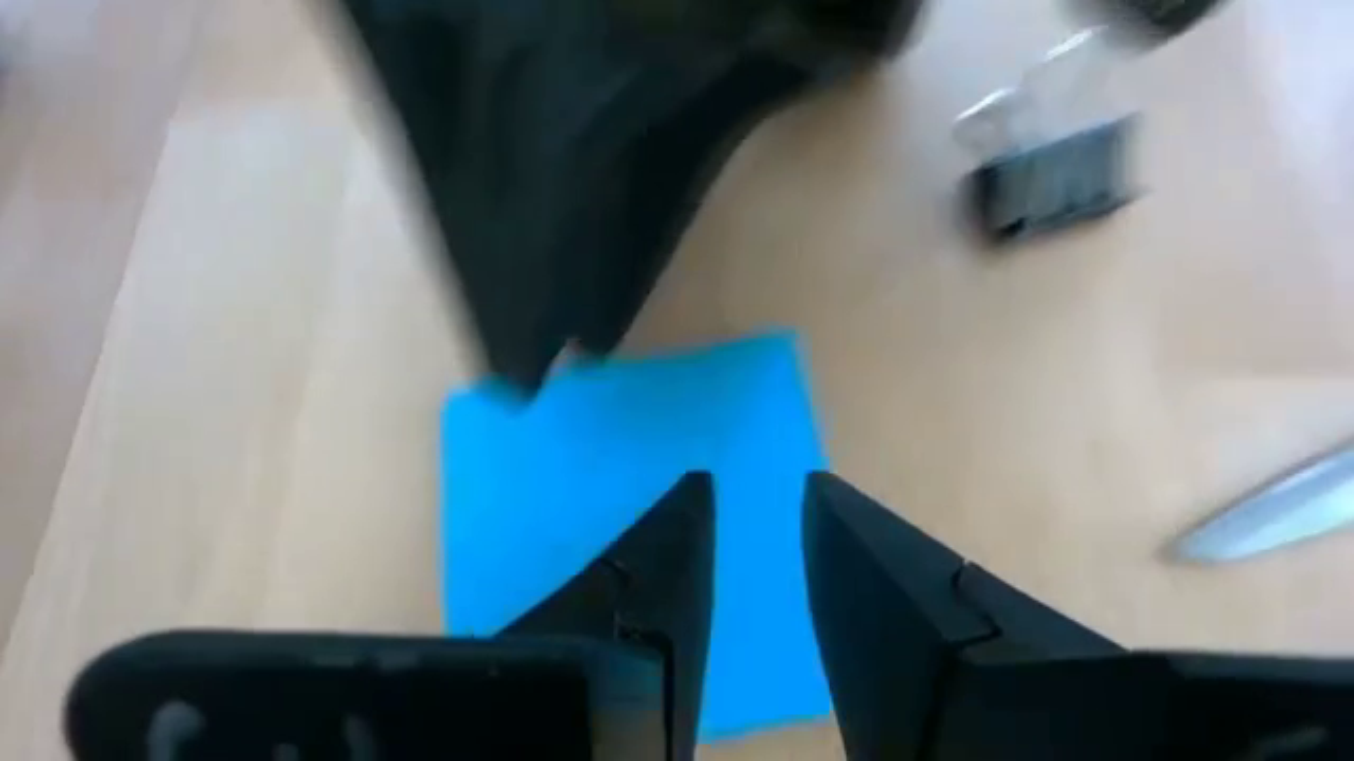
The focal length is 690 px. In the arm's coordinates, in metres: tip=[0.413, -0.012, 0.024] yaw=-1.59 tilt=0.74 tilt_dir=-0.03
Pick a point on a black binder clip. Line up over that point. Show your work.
Black binder clip: at (1058, 180)
Going straight down, the gripper lands at: (733, 538)
Error right in the picture ≈ 0.081 m
Error up in the picture ≈ 0.086 m
Picture right, in the arm's axes = (cos(yaw), sin(yaw)) = (cos(-1.59), sin(-1.59)) = (-0.019, -1.000)
Picture up, in the arm's axes = (-sin(yaw), cos(yaw)) = (1.000, -0.019)
Move = error right × picture right + error up × picture up = 0.081 × (-0.019, -1.000) + 0.086 × (1.000, -0.019) = (0.084, -0.083) m
Target = tip + move = (0.413, -0.012) + (0.084, -0.083) = (0.497, -0.095) m
Length of the move = √(0.084² + (-0.083)²) = 0.118 m
Lined up before the move (within 0.02 m)? 0.118 ≥ 0.02, so no
